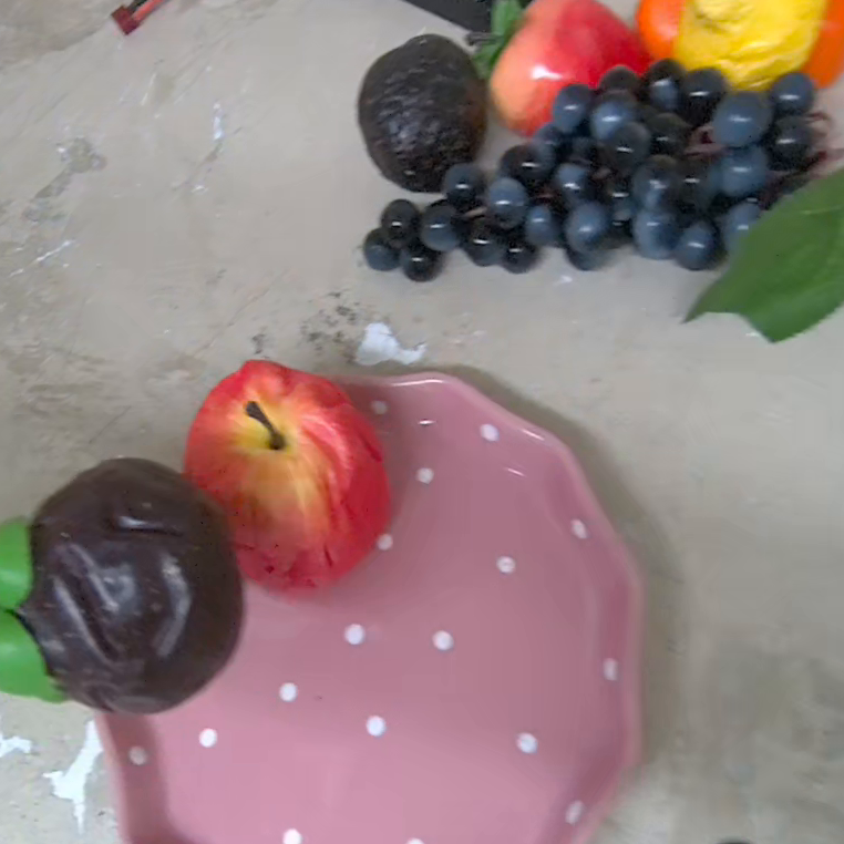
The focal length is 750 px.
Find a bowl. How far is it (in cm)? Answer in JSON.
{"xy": [432, 783], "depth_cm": 25.2}
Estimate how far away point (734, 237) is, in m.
0.277
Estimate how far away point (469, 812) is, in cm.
24.6
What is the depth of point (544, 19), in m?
0.314
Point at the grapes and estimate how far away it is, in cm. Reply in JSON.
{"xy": [617, 164], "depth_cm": 27.9}
